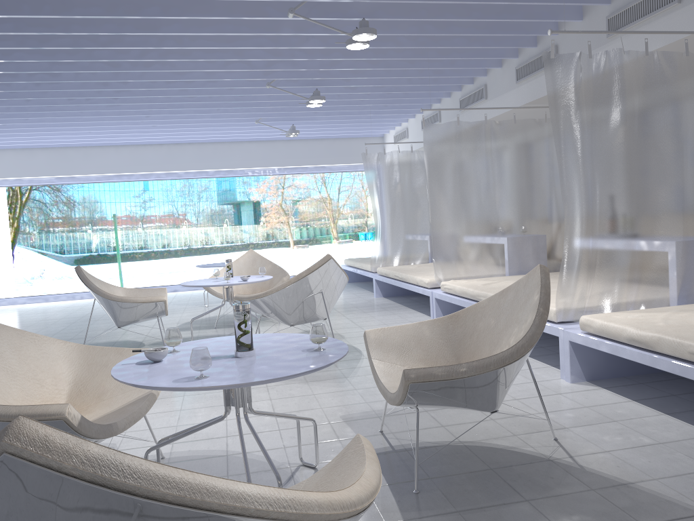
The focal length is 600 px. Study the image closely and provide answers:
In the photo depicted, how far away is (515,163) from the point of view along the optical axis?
18.6 ft

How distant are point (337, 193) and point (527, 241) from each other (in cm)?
687

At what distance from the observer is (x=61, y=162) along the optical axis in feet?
31.3

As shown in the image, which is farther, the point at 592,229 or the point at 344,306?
the point at 344,306

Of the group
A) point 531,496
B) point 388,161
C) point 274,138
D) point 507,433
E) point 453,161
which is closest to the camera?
point 531,496

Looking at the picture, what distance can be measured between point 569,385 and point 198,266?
5521 mm

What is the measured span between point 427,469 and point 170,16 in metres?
3.39

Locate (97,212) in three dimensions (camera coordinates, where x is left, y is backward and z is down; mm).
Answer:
(4701, -11343, -902)

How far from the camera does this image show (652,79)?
137 inches

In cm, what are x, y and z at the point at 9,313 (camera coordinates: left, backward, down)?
(474, -846, 75)

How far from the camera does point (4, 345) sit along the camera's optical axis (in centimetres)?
246

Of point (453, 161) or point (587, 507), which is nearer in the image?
point (587, 507)

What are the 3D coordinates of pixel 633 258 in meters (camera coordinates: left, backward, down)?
(-1.66, -3.49, -0.01)

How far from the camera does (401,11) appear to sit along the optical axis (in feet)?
14.5

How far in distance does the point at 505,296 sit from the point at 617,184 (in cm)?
131

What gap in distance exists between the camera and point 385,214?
777 cm

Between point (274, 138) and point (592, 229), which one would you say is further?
point (274, 138)

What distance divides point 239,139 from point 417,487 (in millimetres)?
8626

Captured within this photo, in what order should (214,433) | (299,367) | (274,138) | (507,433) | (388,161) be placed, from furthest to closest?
(274,138)
(388,161)
(214,433)
(507,433)
(299,367)

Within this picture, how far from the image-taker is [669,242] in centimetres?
354

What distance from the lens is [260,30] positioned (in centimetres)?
457

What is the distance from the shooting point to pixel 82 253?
37.2 feet

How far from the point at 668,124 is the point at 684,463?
81.1 inches
